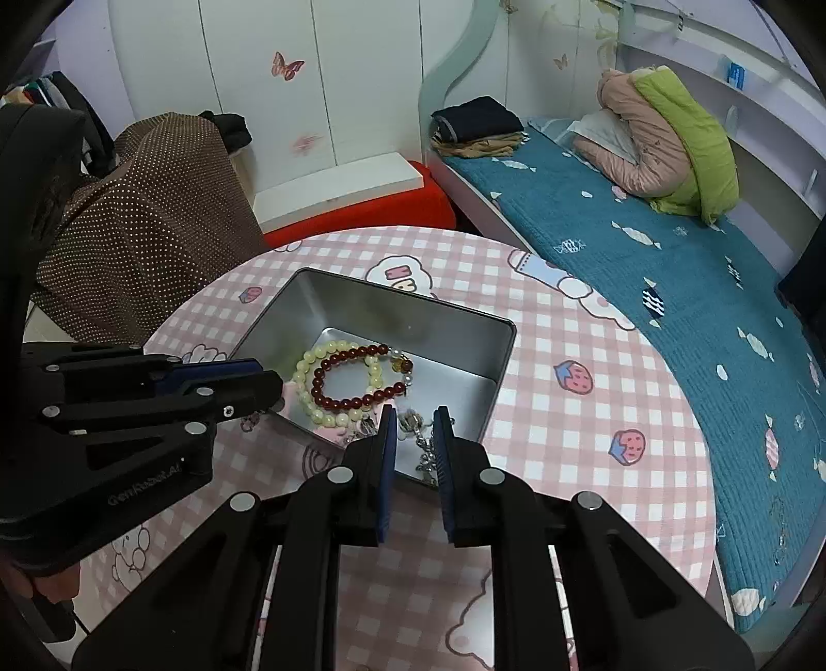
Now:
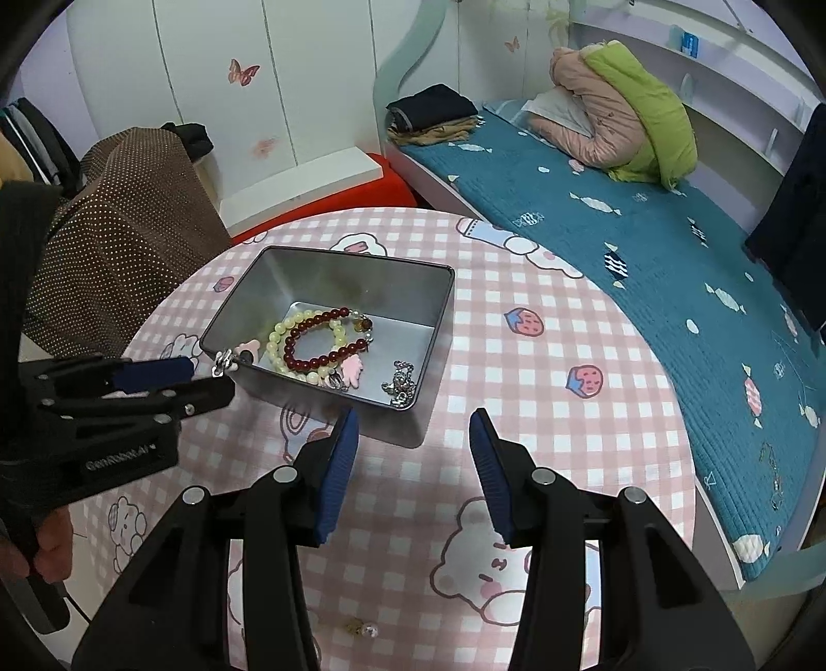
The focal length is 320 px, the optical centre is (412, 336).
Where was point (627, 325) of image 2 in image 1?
[674, 387]
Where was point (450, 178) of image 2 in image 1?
[493, 195]
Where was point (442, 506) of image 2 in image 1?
[469, 569]
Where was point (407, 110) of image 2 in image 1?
[452, 120]
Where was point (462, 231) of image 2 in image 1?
[514, 265]
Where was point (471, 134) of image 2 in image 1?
[515, 151]
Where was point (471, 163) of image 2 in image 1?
[514, 181]
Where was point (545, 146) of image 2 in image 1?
[589, 170]
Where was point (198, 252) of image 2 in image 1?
[228, 246]
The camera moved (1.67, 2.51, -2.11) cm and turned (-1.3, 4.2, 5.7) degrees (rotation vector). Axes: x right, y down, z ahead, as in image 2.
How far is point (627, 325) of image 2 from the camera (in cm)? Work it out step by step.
Same point in image 1: (674, 387)
Lens distortion: too large to triangulate
Depth by eye: about 22.9 cm
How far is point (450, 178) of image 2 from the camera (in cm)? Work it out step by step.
Same point in image 1: (493, 195)
Lens distortion: too large to triangulate
Depth by eye: about 90.7 cm
